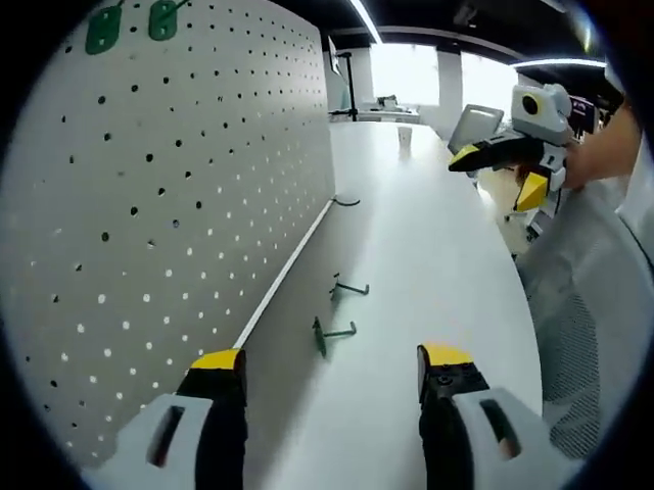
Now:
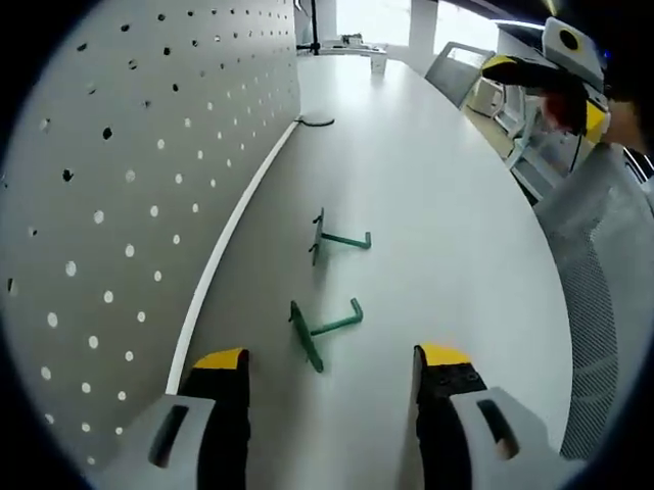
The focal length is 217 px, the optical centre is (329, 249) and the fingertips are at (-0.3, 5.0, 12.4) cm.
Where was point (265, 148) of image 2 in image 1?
[300, 231]
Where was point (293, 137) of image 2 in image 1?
[326, 217]
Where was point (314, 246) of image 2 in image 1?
[332, 290]
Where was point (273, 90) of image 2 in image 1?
[308, 166]
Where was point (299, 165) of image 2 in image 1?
[330, 238]
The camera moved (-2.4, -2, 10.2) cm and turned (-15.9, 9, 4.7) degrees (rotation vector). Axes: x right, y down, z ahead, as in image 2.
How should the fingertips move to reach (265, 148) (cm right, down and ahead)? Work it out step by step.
Match in image 1: (300, 231)
Lens distortion: too large to triangulate
Depth by eye ≈ 21.2 cm
Right of the camera ≈ -7.1 cm
Down from the camera ≈ -11.1 cm
From the fingertips = (right, down, depth) - fingertips = (-7.1, -11.1, 21.2) - (-0.3, 5.0, 12.4) = (-6.8, -16.1, 8.8) cm
Between the fingers? no
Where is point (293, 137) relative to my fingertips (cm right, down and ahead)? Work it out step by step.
Match in image 1: (326, 217)
Lens distortion: too large to triangulate
Depth by eye ≈ 26.8 cm
Right of the camera ≈ -5.0 cm
Down from the camera ≈ -15.5 cm
From the fingertips = (right, down, depth) - fingertips = (-5.0, -15.5, 26.8) - (-0.3, 5.0, 12.4) = (-4.7, -20.5, 14.4) cm
Between the fingers? no
